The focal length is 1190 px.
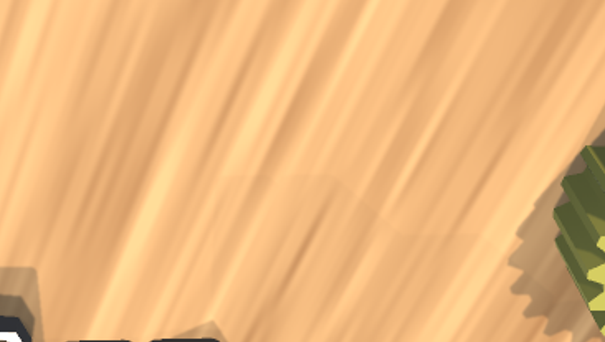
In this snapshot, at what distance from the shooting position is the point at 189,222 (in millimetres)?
206

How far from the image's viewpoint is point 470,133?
8.02 inches

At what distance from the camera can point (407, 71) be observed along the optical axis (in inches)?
7.74

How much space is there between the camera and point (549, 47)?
0.648ft

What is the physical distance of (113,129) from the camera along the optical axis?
0.641 ft
